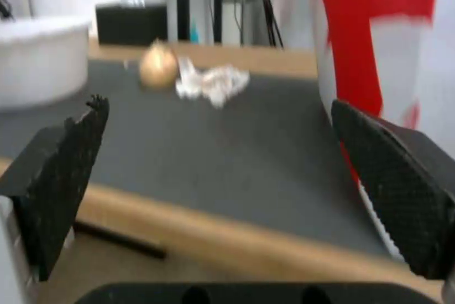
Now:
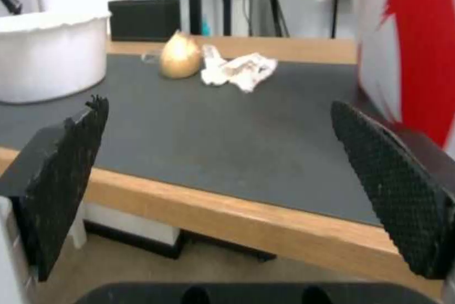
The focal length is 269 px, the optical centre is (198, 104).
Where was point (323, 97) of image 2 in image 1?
[287, 111]
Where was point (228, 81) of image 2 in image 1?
[201, 94]
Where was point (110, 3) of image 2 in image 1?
[97, 7]
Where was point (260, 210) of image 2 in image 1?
[206, 220]
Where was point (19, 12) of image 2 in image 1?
[9, 15]
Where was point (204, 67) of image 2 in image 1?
[180, 79]
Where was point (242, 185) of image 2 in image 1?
[194, 196]
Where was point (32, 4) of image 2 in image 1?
[23, 5]
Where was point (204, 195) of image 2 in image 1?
[158, 205]
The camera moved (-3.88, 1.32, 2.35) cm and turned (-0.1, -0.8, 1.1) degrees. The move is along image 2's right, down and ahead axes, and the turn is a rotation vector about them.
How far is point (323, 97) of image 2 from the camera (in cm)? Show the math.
In image 1: (287, 111)
Lens distortion: small
Without the rotation = (287, 111) rotated by (0.1, 0.8, -1.1) degrees = (291, 109)
Parallax in x = 291 - 323 = -32 px
Pixels from centre = 291 - 198 = 93 px
Depth = (focal length * move right - pixels from centre * move ahead) / parallax = (269 * (-3.88) - 93 * 2.35) / (-32) = (-1043.72 - 218.55) / (-32) = -1262.27 / (-32) = 39.4 cm
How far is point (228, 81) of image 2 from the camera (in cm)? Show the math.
In image 1: (201, 94)
Lens distortion: small, but non-square pixels can throw off triangulation
Depth ~ 47.6 cm
